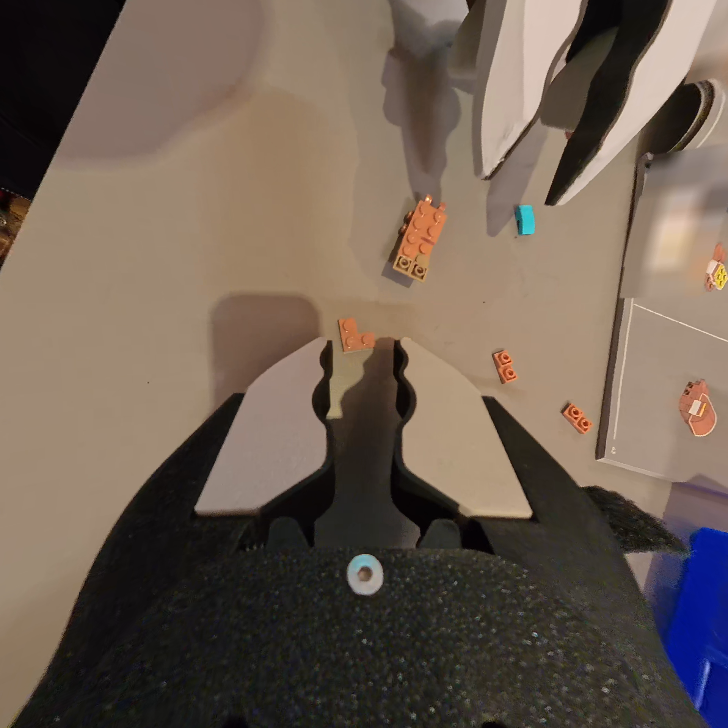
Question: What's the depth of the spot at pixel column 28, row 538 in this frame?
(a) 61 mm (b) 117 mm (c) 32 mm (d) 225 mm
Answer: b

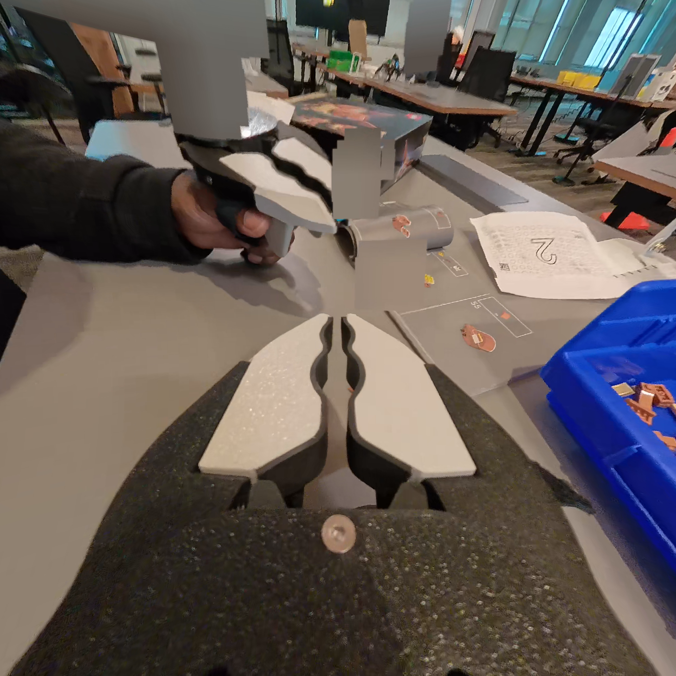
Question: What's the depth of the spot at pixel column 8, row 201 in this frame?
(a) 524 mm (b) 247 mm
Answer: b

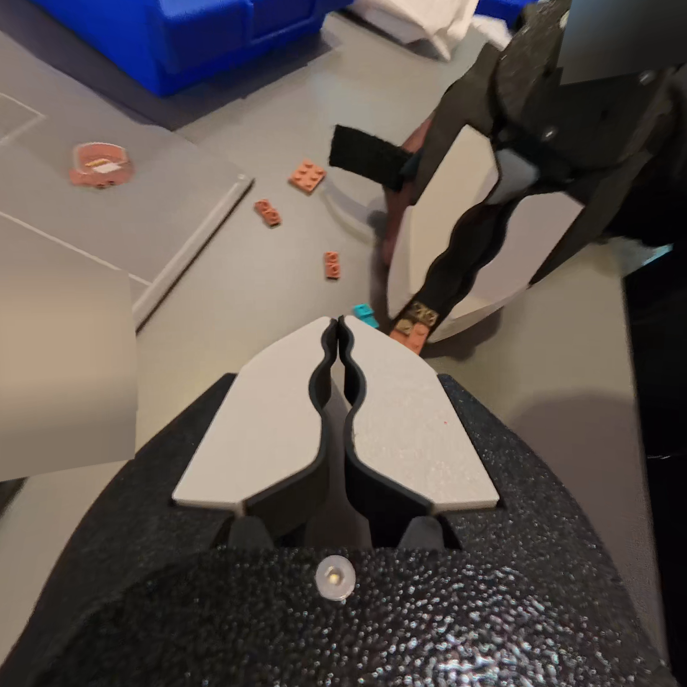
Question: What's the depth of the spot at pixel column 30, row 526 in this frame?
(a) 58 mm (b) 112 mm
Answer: b

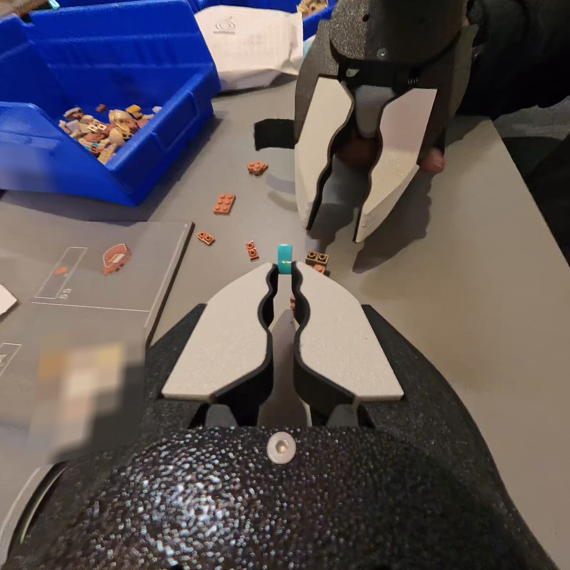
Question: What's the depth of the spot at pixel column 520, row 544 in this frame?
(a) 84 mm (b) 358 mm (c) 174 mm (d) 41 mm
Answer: d

